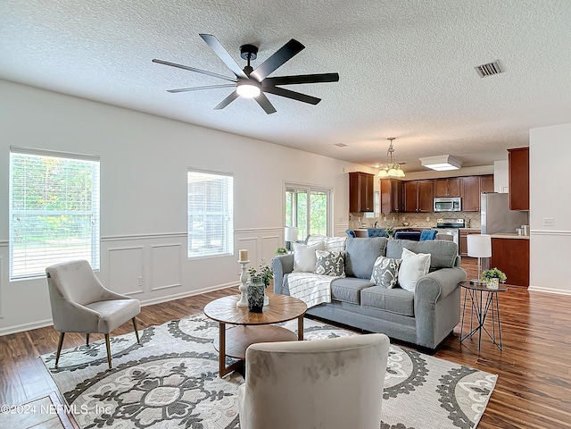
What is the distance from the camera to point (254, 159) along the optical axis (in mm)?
6082

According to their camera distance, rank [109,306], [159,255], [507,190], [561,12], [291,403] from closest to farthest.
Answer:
[291,403] < [561,12] < [109,306] < [159,255] < [507,190]

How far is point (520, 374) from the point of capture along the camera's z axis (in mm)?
2504

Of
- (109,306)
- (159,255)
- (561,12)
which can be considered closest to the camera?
(561,12)

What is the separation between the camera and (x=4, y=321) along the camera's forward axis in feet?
11.1

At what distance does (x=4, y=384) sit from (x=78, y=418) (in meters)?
0.95

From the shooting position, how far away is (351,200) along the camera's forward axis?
8.59m

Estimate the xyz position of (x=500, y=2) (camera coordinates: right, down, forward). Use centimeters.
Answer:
(147, -145, 209)

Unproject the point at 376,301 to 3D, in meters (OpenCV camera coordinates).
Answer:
(0.94, 0.91, 3.19)

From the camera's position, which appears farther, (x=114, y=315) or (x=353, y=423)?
(x=114, y=315)

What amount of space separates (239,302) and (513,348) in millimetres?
2703

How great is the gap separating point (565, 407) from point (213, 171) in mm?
5023

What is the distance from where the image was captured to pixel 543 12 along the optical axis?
2186mm

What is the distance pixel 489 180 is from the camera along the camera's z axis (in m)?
8.76

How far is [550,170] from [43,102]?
7.53 m

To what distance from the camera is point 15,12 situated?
2.21 meters

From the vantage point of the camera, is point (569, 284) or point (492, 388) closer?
point (492, 388)

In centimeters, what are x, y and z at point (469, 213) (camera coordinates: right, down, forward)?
(570, -4, 945)

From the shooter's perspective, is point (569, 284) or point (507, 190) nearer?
point (569, 284)

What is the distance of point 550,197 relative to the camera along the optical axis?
16.9 ft

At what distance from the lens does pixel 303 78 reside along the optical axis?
7.94ft

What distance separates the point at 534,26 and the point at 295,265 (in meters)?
3.35

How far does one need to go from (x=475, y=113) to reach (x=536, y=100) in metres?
0.68
